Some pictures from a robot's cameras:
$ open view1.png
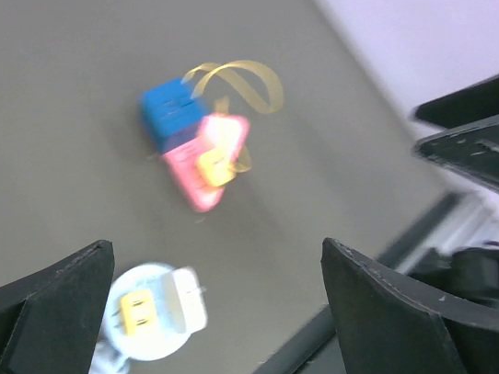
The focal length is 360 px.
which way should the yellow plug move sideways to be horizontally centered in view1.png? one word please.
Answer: right
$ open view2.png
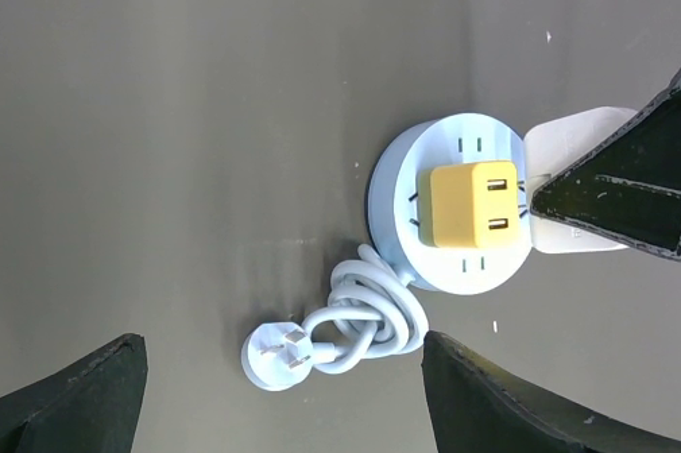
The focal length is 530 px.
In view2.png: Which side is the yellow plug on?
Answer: right
